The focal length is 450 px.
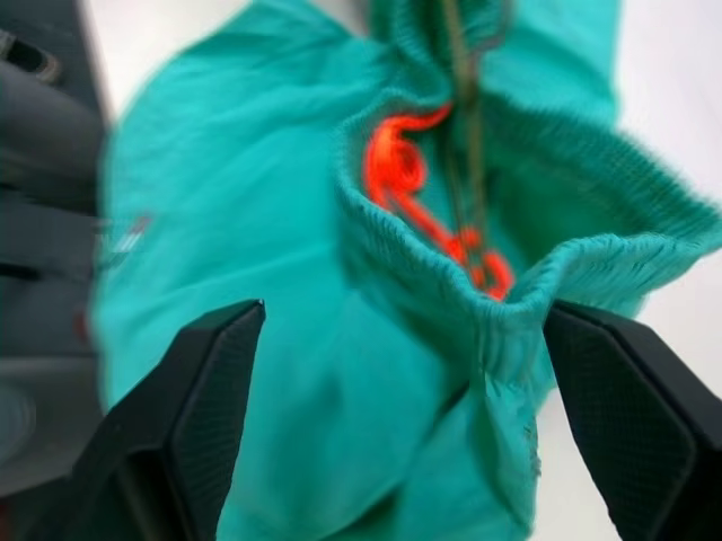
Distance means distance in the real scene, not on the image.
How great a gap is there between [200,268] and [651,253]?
15.1cm

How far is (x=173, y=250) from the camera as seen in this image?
177 millimetres

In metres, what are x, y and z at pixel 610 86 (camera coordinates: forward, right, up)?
(0.265, 0.152, 0.111)

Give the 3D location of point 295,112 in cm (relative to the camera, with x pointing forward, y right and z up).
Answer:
(19.5, -2.7, 7.0)

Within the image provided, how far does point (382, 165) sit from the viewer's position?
180 millimetres

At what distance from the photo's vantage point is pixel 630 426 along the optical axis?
0.071m

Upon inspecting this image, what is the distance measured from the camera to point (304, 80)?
0.717 ft

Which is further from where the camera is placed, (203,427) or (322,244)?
(322,244)

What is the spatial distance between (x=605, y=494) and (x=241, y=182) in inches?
6.34

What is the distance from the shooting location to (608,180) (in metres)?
0.133

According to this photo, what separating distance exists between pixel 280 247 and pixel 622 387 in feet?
0.450

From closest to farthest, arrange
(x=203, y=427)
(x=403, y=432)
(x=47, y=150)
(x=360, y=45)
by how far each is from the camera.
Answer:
(x=203, y=427) → (x=403, y=432) → (x=360, y=45) → (x=47, y=150)

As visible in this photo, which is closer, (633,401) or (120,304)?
(633,401)

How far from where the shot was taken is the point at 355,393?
16.4 cm

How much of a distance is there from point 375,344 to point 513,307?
80 millimetres

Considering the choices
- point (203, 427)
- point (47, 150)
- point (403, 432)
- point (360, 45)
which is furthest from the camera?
point (47, 150)

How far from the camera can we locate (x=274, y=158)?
0.192 meters

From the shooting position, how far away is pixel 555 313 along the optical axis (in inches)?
3.69

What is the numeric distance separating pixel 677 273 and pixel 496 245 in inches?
3.72

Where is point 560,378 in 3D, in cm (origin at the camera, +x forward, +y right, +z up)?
(9.3, 4.2, -2.2)

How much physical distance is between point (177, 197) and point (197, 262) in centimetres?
2.8

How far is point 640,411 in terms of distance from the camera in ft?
0.226
